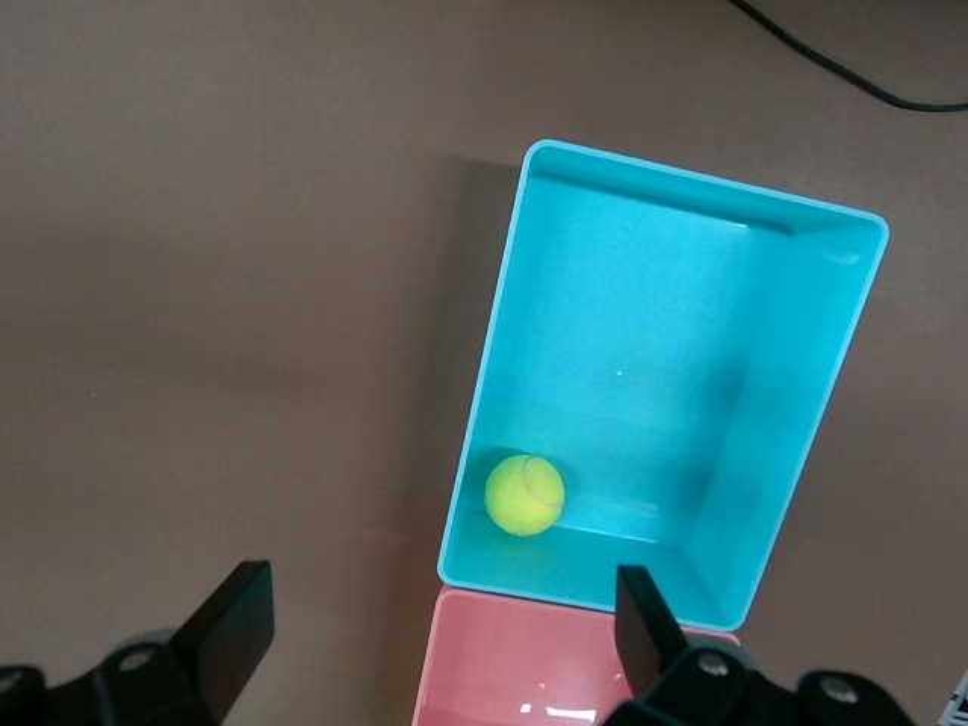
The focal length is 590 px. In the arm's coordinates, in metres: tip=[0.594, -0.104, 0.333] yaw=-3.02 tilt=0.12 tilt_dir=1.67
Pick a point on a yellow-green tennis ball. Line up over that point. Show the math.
Yellow-green tennis ball: at (522, 490)
Where the gripper would land: (471, 342)
Gap right in the picture ≈ 0.040 m
Gap up in the picture ≈ -0.110 m
Picture right, in the arm's axes = (cos(yaw), sin(yaw)) = (cos(-3.02), sin(-3.02)) = (-0.993, -0.121)
Picture up, in the arm's axes = (-sin(yaw), cos(yaw)) = (0.121, -0.993)
Move = gap right * picture right + gap up * picture up = 0.040 * (-0.993, -0.121) + (-0.110) * (0.121, -0.993) = (-0.053, 0.104) m
Target = tip + move = (0.594, -0.104) + (-0.053, 0.104) = (0.541, 0.000) m
Length of the move = sqrt((-0.053)^2 + 0.104^2) = 0.117 m
Lined up already (within 0.02 m)? 0.117 >= 0.02, so no
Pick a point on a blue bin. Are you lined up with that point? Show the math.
Blue bin: at (676, 310)
Where the gripper would land: (471, 342)
Gap right in the picture ≈ 0.171 m
Gap up in the picture ≈ 0.025 m
Picture right, in the arm's axes = (cos(yaw), sin(yaw)) = (cos(-3.02), sin(-3.02)) = (-0.993, -0.121)
Picture up, in the arm's axes = (-sin(yaw), cos(yaw)) = (0.121, -0.993)
Move = gap right * picture right + gap up * picture up = 0.171 * (-0.993, -0.121) + 0.025 * (0.121, -0.993) = (-0.167, -0.046) m
Target = tip + move = (0.594, -0.104) + (-0.167, -0.046) = (0.427, -0.150) m
Length of the move = sqrt((-0.167)^2 + (-0.046)^2) = 0.173 m
Lined up (within 0.02 m)? 0.173 >= 0.02, so no
